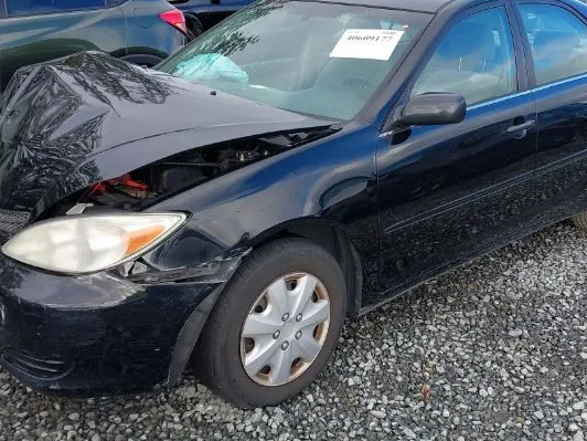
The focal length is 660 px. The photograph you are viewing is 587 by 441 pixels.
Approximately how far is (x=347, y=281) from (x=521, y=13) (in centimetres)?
179

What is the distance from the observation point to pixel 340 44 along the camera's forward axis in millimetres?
3081

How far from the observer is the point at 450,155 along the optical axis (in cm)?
294

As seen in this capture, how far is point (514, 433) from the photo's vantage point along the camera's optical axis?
99.2 inches

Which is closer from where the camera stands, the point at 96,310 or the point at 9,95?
the point at 96,310

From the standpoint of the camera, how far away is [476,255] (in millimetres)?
3334

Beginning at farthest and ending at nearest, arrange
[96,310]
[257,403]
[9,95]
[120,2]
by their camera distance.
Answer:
[120,2] > [9,95] > [257,403] > [96,310]

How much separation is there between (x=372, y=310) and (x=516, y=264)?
1.32 meters

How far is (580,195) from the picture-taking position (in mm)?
3874

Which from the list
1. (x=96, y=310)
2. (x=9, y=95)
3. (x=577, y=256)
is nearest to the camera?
(x=96, y=310)

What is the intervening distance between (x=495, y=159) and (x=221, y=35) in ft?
5.39

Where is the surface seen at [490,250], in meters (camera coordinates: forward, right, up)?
(3.43, 1.03, -0.15)

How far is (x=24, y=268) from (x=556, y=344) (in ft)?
7.66

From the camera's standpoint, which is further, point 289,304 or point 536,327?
point 536,327

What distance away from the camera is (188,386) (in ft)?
8.94

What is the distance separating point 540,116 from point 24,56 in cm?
370

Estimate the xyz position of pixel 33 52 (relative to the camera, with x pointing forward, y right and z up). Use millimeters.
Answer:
(4955, -1961, 1269)

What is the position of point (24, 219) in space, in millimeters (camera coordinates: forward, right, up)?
(2342, -940, 7)

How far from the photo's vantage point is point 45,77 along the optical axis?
2.99 metres

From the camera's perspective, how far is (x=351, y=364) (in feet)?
9.53

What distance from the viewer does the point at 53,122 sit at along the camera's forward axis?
258cm

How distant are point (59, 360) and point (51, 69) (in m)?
1.50

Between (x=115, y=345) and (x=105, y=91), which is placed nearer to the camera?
(x=115, y=345)
